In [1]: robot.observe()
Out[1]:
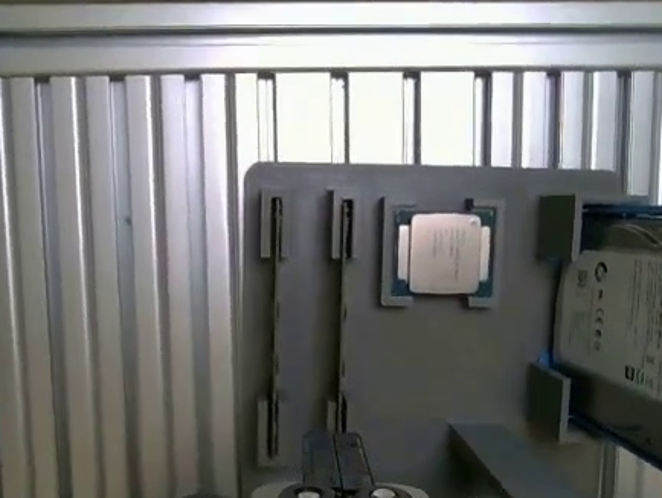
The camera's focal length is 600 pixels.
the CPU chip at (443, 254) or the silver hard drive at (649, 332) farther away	the CPU chip
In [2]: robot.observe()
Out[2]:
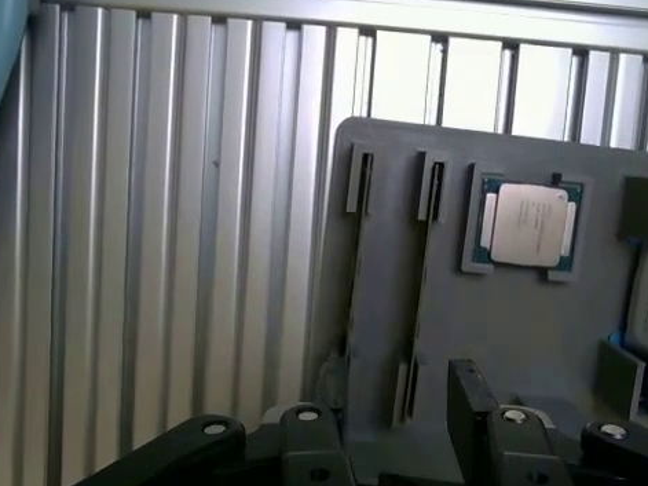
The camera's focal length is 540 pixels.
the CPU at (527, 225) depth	28 centimetres
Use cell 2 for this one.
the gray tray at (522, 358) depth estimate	30 centimetres
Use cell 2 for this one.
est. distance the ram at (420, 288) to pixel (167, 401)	16 centimetres
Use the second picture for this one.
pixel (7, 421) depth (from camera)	32 centimetres
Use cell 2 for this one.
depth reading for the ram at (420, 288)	29 centimetres
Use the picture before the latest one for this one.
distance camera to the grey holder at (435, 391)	34 centimetres
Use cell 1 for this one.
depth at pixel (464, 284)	32 centimetres
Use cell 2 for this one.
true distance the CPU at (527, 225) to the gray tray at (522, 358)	8 centimetres
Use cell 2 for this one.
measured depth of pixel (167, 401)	32 centimetres
